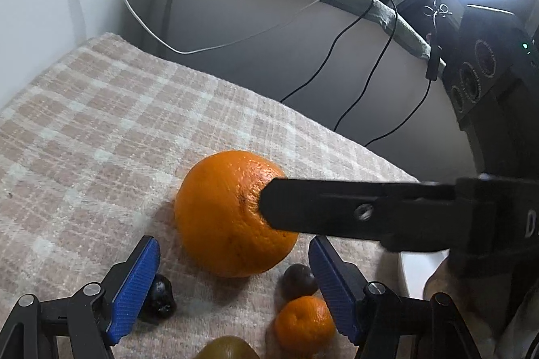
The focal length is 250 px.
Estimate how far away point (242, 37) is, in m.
0.37
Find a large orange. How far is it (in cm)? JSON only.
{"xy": [224, 232], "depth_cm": 11.2}
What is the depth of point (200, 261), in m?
0.12
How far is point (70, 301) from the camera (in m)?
0.06
